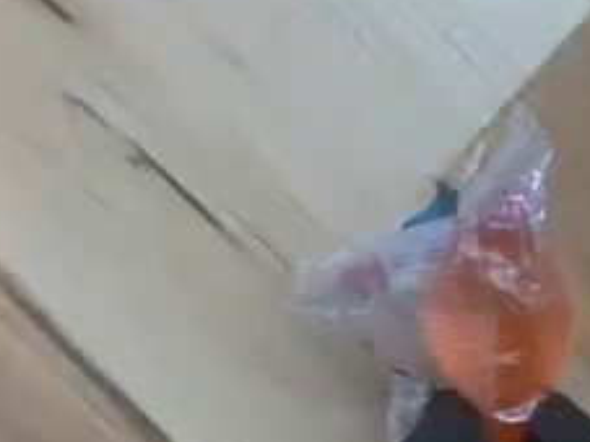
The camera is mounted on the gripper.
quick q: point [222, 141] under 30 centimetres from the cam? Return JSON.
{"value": true}
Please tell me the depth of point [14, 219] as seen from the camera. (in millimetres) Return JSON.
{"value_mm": 140}
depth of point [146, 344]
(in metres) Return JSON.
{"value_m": 0.132}
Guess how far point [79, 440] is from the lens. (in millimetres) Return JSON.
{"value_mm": 140}
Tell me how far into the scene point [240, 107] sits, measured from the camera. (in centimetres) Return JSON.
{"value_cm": 11.9}
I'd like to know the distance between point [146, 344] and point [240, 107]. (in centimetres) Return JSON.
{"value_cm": 3.9}
